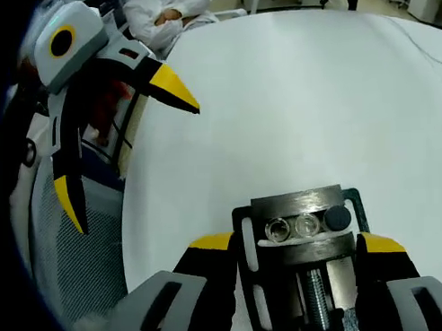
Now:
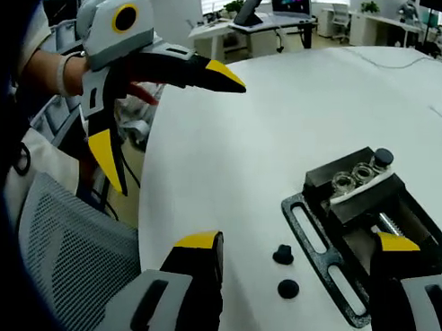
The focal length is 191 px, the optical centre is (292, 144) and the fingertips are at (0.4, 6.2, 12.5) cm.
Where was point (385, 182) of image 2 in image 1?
[328, 245]
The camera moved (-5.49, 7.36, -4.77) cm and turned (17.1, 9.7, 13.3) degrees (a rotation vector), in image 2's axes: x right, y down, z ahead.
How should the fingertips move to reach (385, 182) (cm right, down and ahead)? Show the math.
Match in image 1: (328, 245)
Lens distortion: noticeable, but triangulation still works here
With the camera's turn undone = (328, 245) rotated by (-17.1, -9.7, -13.3) degrees = (334, 318)
Disparity in y = 318 - 182 = 136 px
Pixels from centre = 318 - 144 = 174 px
Depth = (focal length * move down - pixels from centre * move ahead) / disparity = (191 * 7.36 - 174 * (-4.77)) / 136 = (1405.76 - (-829.98)) / 136 = 2235.74 / 136 = 16.4 cm
Right of the camera ≈ 8.9 cm
Down from the camera ≈ 3.6 cm
Offset = (right, down, depth) - fingertips = (8.9, 3.6, 16.4) - (0.4, 6.2, 12.5) = (8.5, -2.6, 3.9) cm
Would the fingertips close on that exact spot? no
